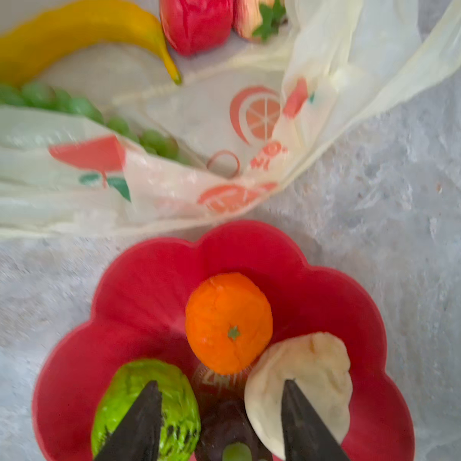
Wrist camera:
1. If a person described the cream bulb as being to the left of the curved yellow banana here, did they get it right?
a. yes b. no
b
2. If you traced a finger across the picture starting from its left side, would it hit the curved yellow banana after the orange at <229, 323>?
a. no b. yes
a
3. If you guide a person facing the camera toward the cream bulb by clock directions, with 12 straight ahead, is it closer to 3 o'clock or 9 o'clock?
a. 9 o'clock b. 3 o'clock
a
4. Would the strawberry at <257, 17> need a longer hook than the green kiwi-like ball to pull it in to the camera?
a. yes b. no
a
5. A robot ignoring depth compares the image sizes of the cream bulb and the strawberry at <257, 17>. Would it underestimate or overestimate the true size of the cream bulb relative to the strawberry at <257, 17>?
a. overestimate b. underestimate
a
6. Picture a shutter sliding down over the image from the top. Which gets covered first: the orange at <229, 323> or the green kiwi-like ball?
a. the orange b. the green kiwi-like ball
a
